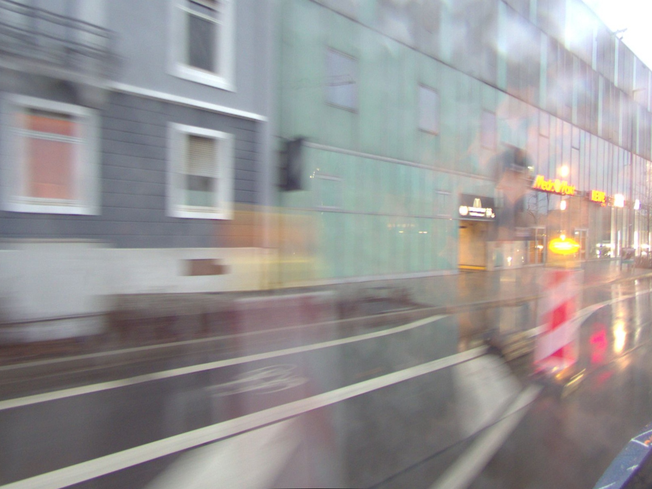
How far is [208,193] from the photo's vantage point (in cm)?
1118

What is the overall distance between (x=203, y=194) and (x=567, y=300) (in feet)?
29.9

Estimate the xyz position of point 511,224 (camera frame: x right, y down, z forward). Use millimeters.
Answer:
(9977, -1028, 21954)

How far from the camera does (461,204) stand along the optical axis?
18.8 meters

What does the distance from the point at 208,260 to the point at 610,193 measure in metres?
32.3

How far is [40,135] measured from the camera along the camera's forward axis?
28.3 ft

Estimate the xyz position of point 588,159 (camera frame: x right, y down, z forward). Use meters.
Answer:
(18.51, -5.75, 28.80)

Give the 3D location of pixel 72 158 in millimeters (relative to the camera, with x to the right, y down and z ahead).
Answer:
(-5723, -1859, 9001)

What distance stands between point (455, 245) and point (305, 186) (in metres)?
8.80

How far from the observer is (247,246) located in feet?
38.1

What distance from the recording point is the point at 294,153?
11.9 meters

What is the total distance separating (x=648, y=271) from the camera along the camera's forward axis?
73.2 ft

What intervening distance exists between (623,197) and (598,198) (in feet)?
19.3

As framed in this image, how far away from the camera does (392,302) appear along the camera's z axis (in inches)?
396

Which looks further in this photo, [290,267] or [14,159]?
[290,267]

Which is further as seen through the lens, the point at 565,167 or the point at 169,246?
the point at 565,167

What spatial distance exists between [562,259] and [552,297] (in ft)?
81.8

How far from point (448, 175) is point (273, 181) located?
30.9 ft

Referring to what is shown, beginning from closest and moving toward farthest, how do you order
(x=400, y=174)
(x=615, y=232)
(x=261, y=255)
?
(x=261, y=255) → (x=400, y=174) → (x=615, y=232)

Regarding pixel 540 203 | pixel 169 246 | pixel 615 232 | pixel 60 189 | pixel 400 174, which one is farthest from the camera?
pixel 615 232

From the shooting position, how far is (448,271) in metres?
18.2

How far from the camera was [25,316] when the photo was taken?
5447mm

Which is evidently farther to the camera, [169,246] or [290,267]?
[290,267]
